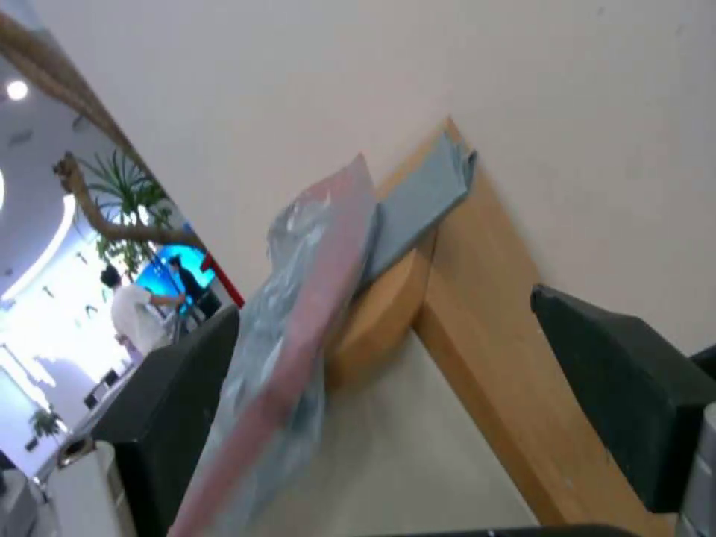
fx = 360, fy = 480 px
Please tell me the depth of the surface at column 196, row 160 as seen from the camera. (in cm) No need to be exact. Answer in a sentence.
The surface at column 196, row 160 appears at a camera distance of 58 centimeters.
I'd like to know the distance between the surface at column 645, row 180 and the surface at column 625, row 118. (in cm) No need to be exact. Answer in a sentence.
The direct distance between the surface at column 645, row 180 and the surface at column 625, row 118 works out to 7 centimeters.
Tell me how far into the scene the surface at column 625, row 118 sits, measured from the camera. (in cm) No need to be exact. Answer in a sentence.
The estimated depth of the surface at column 625, row 118 from the camera is 42 centimeters.
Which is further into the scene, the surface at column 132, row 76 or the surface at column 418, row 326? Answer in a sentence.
Checking the surface at column 132, row 76 against the surface at column 418, row 326, the farther from the camera turns out to be the surface at column 132, row 76.
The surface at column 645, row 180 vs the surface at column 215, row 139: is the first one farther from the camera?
no
